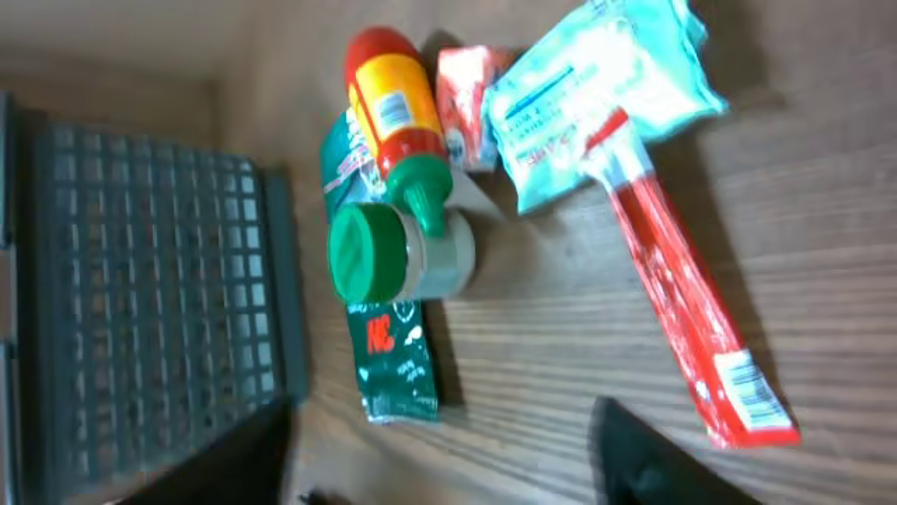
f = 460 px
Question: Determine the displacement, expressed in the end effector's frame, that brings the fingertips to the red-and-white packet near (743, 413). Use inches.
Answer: 4.6 right, 2.4 down, 2.5 forward

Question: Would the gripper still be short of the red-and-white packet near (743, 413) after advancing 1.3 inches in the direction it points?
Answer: yes

